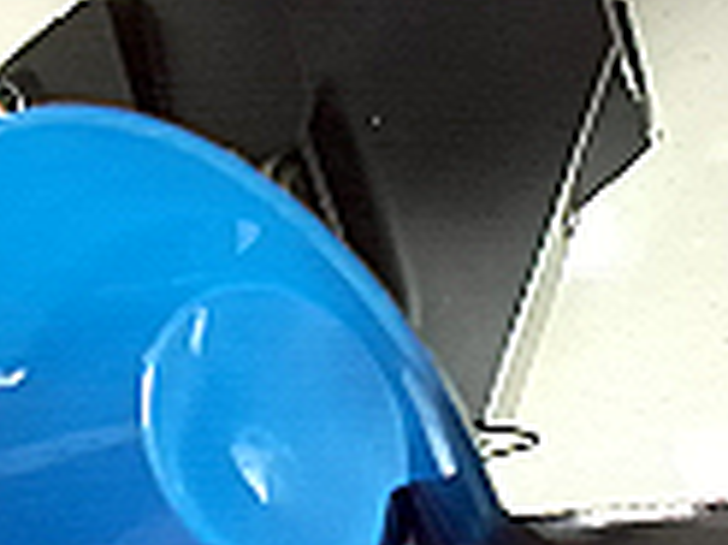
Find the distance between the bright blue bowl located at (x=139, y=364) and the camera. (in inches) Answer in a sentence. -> Along the camera's viewing axis, the bright blue bowl located at (x=139, y=364) is 7.5 in out.
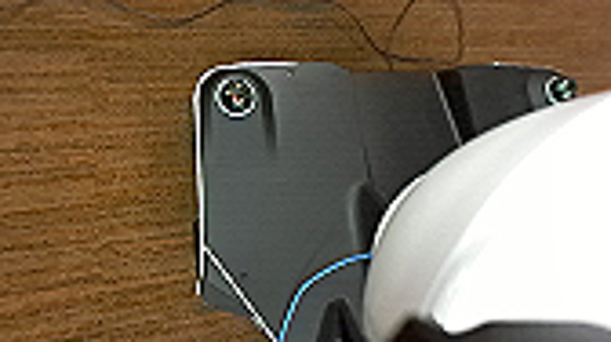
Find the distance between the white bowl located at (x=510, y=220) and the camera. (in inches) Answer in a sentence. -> Along the camera's viewing axis, the white bowl located at (x=510, y=220) is 5.2 in out.
